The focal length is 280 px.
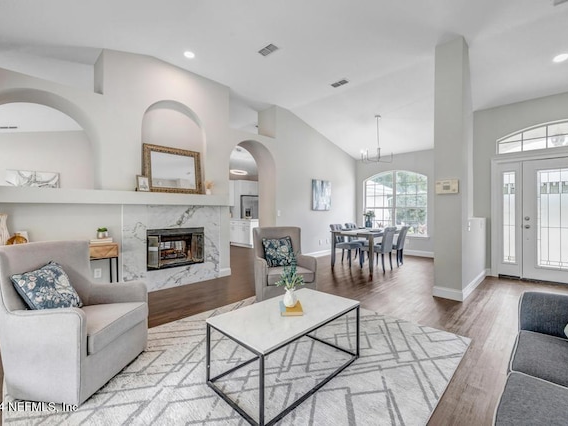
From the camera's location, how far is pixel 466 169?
3.87m

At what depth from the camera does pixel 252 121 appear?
271 inches

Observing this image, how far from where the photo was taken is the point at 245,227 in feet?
29.3

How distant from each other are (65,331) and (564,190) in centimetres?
647

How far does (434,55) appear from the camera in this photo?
160 inches

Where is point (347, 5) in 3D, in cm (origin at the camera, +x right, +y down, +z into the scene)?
(71, -232, 315)

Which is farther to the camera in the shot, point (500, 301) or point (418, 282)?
point (418, 282)

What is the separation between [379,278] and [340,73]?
3517 millimetres

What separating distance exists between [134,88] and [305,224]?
4336 mm

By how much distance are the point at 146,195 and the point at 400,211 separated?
6.37m

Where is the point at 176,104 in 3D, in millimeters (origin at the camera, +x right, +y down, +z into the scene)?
(-1730, -1750, 4567)

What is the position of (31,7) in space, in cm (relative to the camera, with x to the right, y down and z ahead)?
(-256, -209, 289)

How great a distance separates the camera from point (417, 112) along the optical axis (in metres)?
5.73

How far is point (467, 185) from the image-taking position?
401 centimetres

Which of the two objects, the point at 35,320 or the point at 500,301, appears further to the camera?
the point at 500,301

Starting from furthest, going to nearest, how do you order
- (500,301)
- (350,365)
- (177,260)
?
1. (177,260)
2. (500,301)
3. (350,365)

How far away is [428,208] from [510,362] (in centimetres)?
634

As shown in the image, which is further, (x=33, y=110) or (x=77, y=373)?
(x=33, y=110)

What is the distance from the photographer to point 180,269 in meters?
4.53

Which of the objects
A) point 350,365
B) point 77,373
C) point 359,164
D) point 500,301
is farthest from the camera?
point 359,164

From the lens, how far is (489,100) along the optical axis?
4.97m

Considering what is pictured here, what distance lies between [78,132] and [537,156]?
8275 millimetres

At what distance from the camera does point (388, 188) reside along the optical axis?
314 inches
